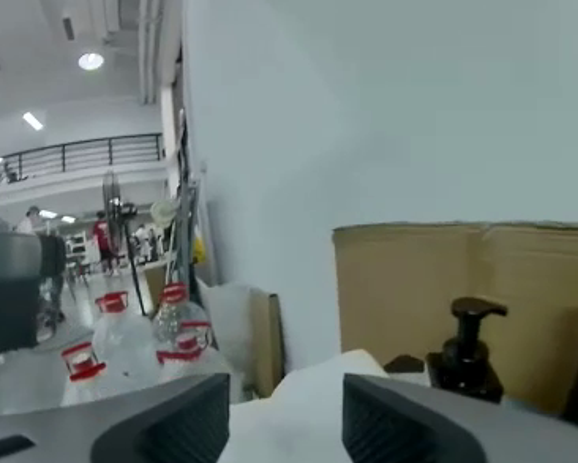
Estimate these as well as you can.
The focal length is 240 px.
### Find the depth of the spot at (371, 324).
0.418 m

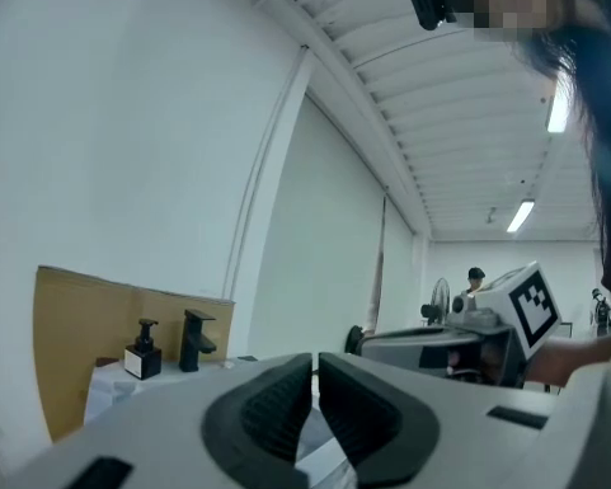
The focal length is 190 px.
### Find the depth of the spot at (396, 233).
2.674 m

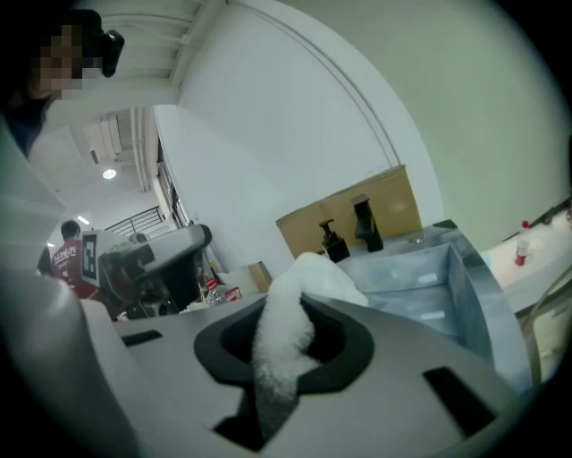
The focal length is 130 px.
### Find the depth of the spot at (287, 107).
0.447 m

